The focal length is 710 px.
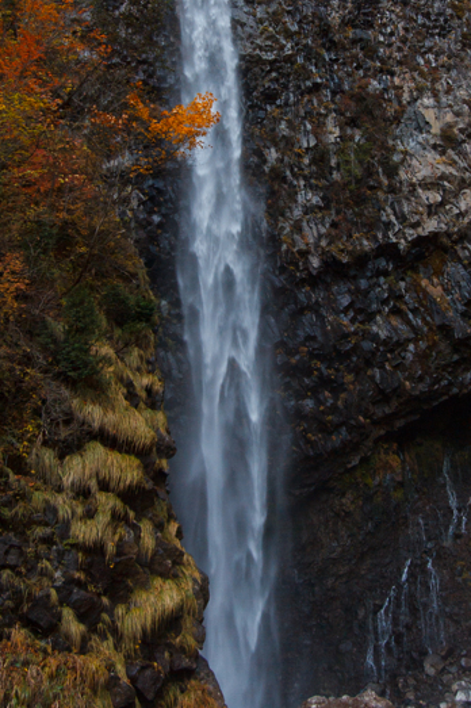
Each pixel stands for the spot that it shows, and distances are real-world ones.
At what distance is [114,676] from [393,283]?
30.6 feet

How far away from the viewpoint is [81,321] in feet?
26.5

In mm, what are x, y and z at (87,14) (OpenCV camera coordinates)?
(-2773, -6301, 12380)

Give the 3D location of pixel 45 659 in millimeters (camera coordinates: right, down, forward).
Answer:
(-1457, 2286, 6002)

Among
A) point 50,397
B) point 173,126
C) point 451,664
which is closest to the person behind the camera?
point 50,397

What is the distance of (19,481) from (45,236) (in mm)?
2960

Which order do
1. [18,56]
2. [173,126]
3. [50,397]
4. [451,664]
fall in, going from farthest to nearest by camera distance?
[451,664] → [173,126] → [18,56] → [50,397]

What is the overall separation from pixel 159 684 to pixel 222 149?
9475 mm

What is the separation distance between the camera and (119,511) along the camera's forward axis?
7415mm

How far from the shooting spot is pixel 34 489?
672 cm

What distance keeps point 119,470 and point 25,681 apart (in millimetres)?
2304

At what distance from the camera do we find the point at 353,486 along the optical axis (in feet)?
46.3

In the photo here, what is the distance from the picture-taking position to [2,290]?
7015mm

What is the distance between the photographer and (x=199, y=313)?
12.9 metres

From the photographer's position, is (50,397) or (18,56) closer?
(50,397)

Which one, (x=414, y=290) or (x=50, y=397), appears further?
(x=414, y=290)

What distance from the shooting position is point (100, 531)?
7059 mm

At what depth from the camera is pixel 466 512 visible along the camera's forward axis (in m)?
14.8

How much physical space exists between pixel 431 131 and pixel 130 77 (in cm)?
644

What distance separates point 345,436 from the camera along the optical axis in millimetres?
13583

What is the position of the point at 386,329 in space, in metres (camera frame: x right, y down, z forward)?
(2.87, -0.51, 13.61)

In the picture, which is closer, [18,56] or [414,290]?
[18,56]

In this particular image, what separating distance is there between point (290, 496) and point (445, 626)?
11.6 ft
